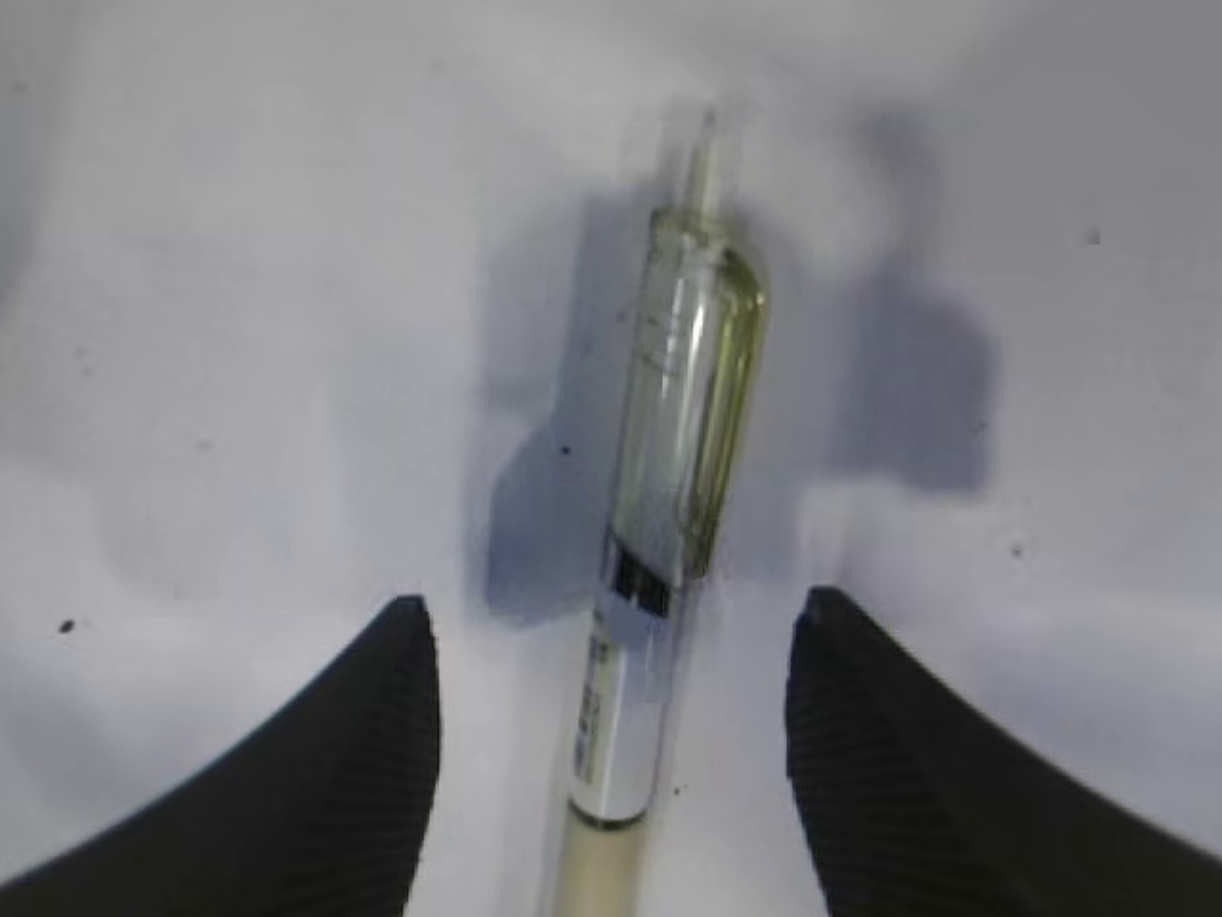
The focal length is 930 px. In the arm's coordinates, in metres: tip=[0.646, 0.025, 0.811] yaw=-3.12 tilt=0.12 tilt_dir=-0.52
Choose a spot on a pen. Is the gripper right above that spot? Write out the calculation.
Pen: pixel (657, 553)
Where the gripper would land: (608, 600)
Error right in the image ≈ 0.006 m
Error up in the image ≈ 0.007 m
Image right, in the arm's axes = (cos(yaw), sin(yaw)) = (cos(-3.12), sin(-3.12)) = (-1.000, -0.022)
Image up, in the arm's axes = (-sin(yaw), cos(yaw)) = (0.022, -1.000)
Move = error right × image right + error up × image up = 0.006 × (-1.000, -0.022) + 0.007 × (0.022, -1.000) = (-0.006, -0.007) m
Target = tip + move = (0.646, 0.025) + (-0.006, -0.007) = (0.640, 0.018) m
Distance to move = √((-0.006)² + (-0.007)²) = 0.009 m
Lined up (within 0.02 m)? 0.009 < 0.02, so yes
